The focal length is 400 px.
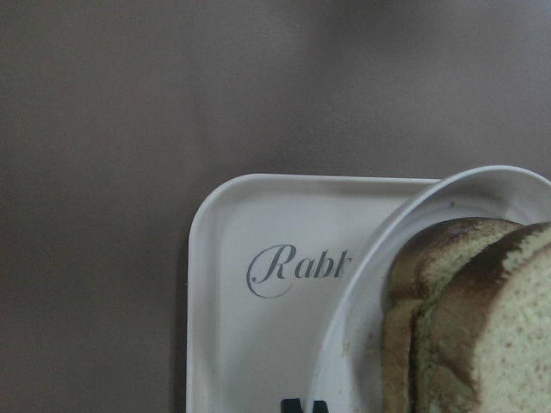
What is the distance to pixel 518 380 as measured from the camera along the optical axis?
0.453ft

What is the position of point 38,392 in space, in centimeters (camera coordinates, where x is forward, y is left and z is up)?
(18.3, 10.9, -8.4)

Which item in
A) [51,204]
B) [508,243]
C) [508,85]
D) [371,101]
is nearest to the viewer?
[508,243]

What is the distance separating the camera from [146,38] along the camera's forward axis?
0.210 meters

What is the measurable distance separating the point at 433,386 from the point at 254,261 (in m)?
0.101

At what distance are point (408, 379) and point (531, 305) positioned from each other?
0.054 metres

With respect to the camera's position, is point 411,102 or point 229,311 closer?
point 229,311

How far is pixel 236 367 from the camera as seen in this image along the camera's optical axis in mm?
202

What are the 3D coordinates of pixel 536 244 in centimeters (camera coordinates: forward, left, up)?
(14.3, -9.3, -1.3)

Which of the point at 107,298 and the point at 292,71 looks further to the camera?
the point at 292,71

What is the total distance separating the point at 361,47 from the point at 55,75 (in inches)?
6.60

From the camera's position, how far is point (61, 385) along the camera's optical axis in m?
0.185

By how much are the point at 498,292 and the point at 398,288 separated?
4.7 centimetres

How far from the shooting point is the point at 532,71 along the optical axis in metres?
0.266

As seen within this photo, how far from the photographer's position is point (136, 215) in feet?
0.656

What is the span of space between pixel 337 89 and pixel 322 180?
0.056 meters

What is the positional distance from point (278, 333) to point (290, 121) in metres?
0.115

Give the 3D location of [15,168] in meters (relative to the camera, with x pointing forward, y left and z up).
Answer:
(0.190, 0.124, 0.019)

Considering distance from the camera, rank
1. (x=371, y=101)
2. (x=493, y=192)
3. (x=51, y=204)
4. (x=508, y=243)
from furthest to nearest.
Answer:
1. (x=371, y=101)
2. (x=493, y=192)
3. (x=51, y=204)
4. (x=508, y=243)

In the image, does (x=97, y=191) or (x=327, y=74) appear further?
(x=327, y=74)

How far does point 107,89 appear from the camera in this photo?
20.3cm

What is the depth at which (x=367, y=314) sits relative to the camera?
0.181 m

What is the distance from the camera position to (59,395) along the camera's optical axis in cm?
18.4
